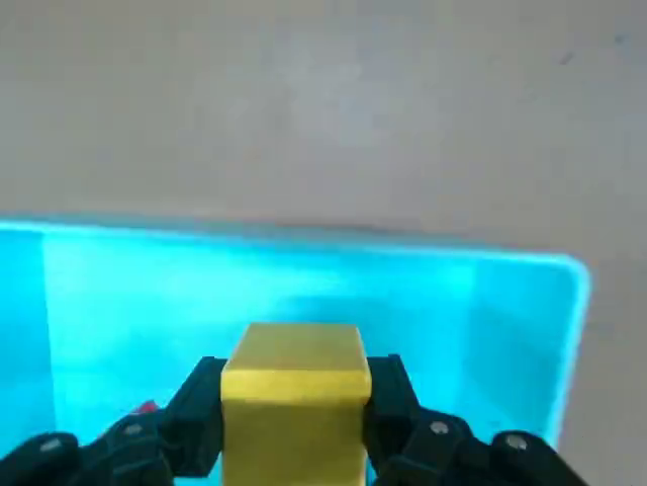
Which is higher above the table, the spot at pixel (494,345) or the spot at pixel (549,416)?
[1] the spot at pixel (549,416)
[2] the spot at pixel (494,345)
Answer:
1
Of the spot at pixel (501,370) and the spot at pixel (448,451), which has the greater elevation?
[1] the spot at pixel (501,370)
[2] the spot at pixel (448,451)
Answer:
2
